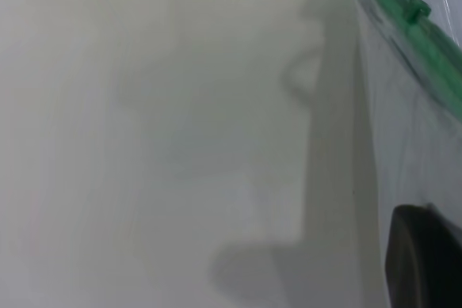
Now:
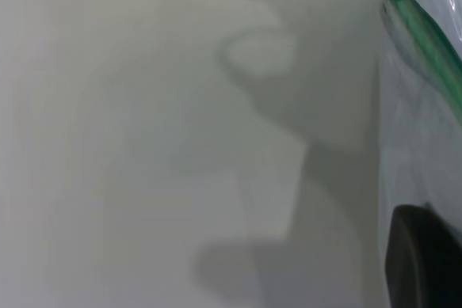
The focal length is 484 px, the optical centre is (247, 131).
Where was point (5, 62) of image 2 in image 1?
[25, 48]
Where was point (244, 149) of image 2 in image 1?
[259, 128]
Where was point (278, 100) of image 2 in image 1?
[292, 81]
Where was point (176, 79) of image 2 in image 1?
[191, 62]
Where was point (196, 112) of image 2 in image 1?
[212, 93]
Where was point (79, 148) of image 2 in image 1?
[99, 130]
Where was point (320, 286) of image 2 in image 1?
[336, 260]
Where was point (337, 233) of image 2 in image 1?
[352, 209]
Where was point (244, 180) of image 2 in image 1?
[259, 158]
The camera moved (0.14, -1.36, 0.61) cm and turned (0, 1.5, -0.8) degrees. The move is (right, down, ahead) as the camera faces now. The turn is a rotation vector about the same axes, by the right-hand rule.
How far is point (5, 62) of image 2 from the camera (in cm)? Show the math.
Match in image 1: (25, 48)
Lens distortion: small
Without the rotation = (25, 48) rotated by (0, -1.5, 0.8) degrees = (11, 44)
Parallax in y = 44 - 62 = -18 px
Pixels from centre = 44 - 131 = -87 px
Depth = (focal length · move down - pixels from centre · move ahead) / parallax = (484 · (-1.36) - (-87) · 0.61) / (-18) = (-658.24 - (-53.07)) / (-18) = -605.17 / (-18) = 33.6 cm
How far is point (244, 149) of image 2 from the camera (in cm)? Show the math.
Match in image 1: (259, 128)
Lens distortion: small
Without the rotation = (259, 128) rotated by (0, -1.5, 0.8) degrees = (246, 128)
Parallax in y = 128 - 149 = -21 px
Pixels from centre = 128 - 131 = -3 px
Depth = (focal length · move down - pixels from centre · move ahead) / parallax = (484 · (-1.36) - (-3) · 0.61) / (-21) = (-658.24 - (-1.83)) / (-21) = -656.41 / (-21) = 31.3 cm
